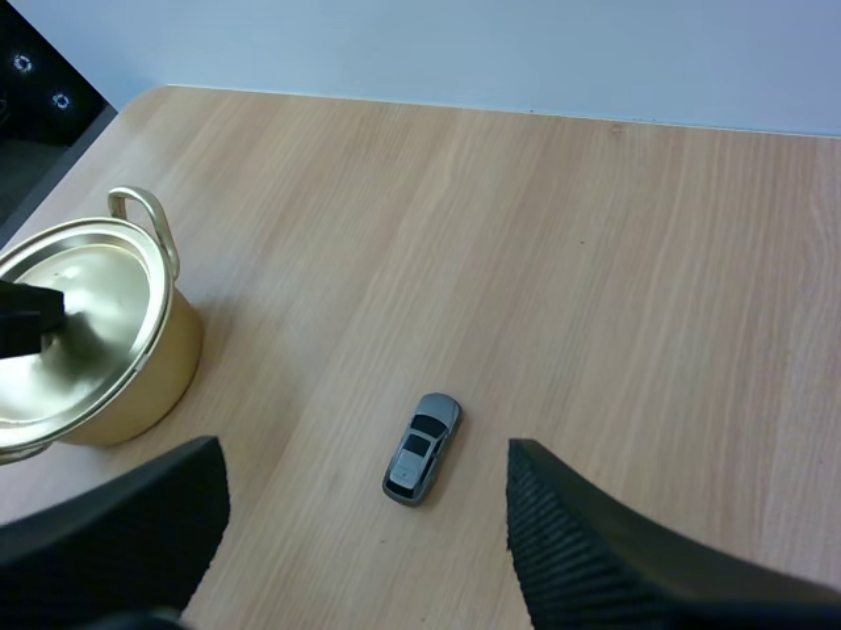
Operator: Should the camera swing left or right to bring the pot at (100, 340) toward the centre of the view?
1: left 2: right
Robot: 1
Operator: Suppose a toy car drives from the pot at (100, 340) straight to the photo's right side. Does it have to cross the middle of the photo?
1: yes 2: no
Robot: 1
